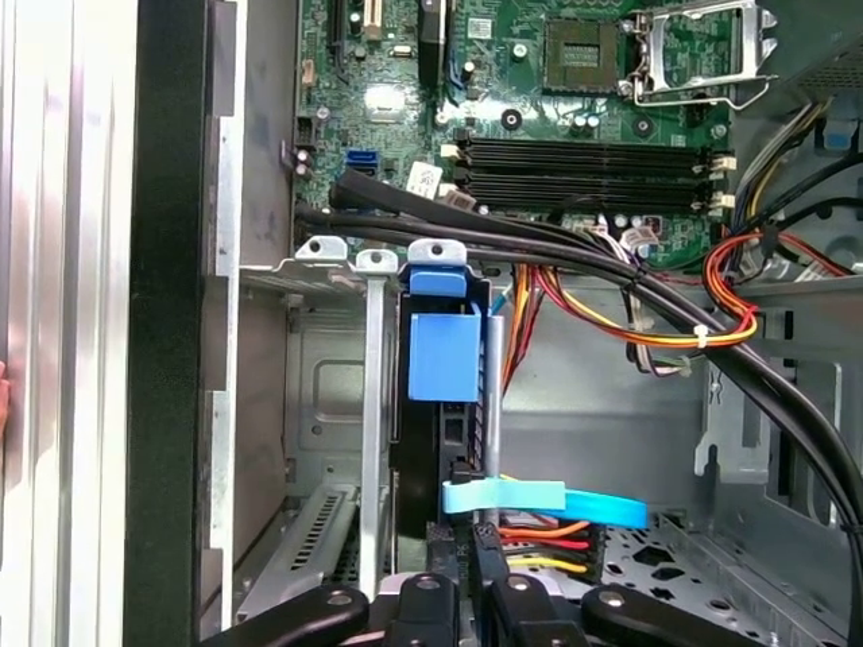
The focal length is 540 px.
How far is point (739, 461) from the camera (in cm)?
26.1
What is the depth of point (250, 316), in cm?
23.7
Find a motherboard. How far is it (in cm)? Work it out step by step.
Pixel: (502, 95)
Opposite edges: (298, 115), (726, 137)
Apparent size = √((726 - 298)² + (137 - 115)²) = 429 px
Real size ≈ 24.0 cm
Depth = focal length × real size / apparent size = 540 × 24.0 / 429 = 30.2 cm
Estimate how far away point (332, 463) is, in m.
0.31
